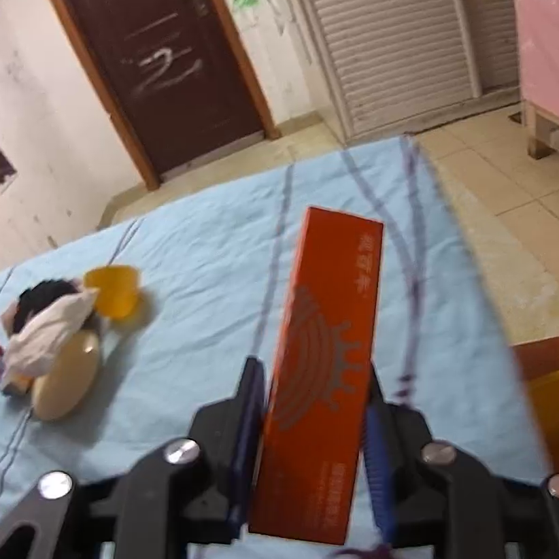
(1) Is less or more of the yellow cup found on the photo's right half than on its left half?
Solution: less
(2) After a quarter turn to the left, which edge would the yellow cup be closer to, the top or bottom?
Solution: bottom
